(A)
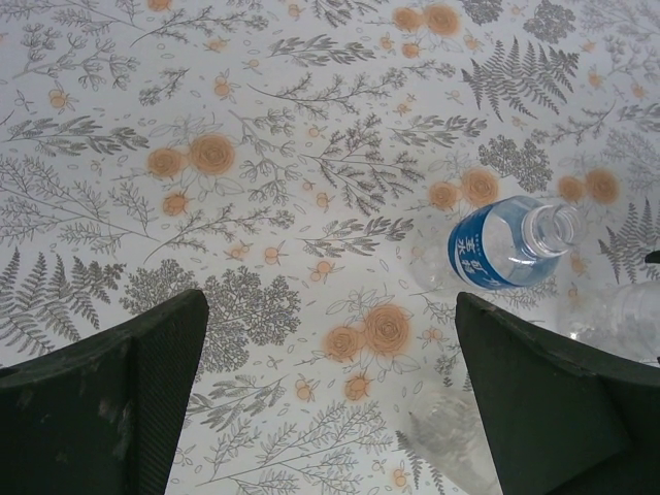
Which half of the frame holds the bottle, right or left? Right.
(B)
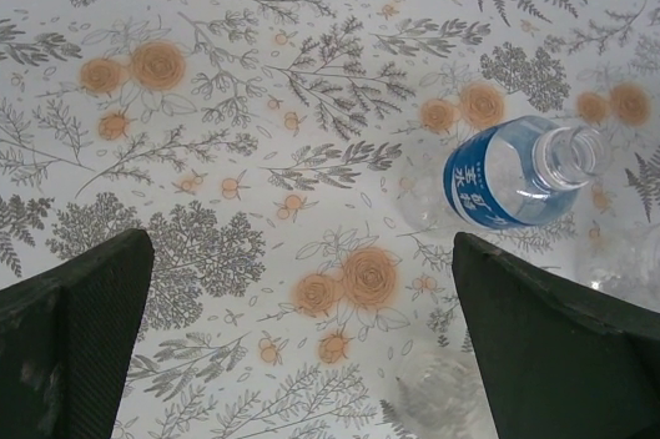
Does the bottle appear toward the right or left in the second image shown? Right.
